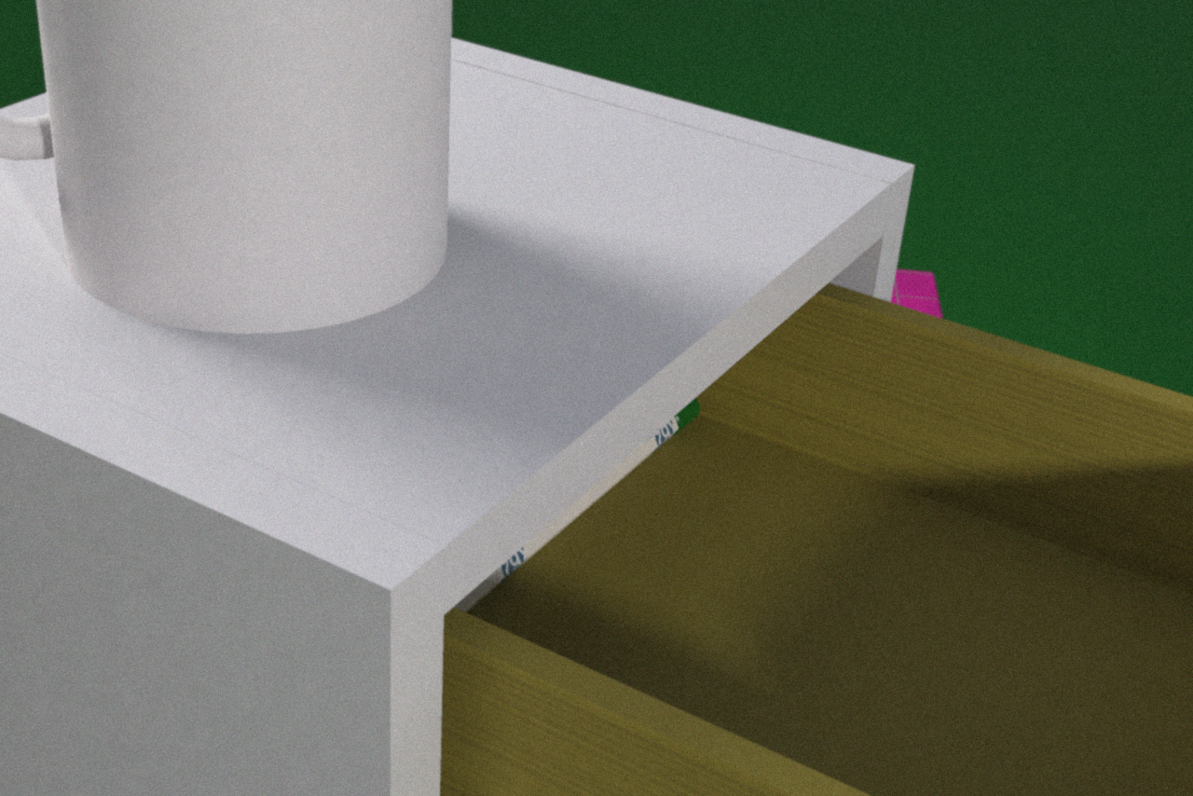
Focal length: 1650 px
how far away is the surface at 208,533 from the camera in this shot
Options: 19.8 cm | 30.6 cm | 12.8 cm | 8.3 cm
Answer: 30.6 cm
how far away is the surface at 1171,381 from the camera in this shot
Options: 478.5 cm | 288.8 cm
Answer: 288.8 cm
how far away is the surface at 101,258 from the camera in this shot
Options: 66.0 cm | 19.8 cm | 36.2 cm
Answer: 36.2 cm
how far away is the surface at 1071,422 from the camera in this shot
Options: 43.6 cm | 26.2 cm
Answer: 43.6 cm
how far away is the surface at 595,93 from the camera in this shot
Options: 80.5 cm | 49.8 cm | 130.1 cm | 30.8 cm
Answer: 49.8 cm
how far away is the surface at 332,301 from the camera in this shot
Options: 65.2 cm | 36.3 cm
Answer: 36.3 cm
